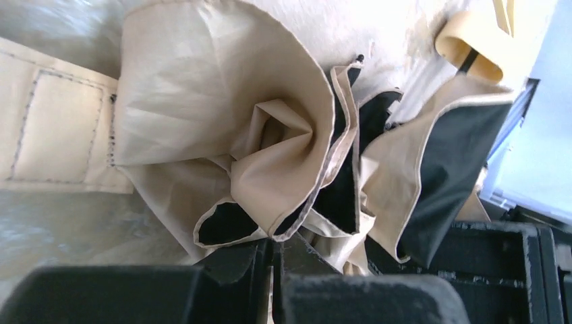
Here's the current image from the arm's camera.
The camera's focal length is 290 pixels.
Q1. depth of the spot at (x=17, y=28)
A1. 6.8 cm

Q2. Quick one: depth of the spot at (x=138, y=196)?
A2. 10.5 cm

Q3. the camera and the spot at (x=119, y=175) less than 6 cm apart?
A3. no

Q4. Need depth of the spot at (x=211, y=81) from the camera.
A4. 9.3 cm

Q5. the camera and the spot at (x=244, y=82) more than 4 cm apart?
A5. yes

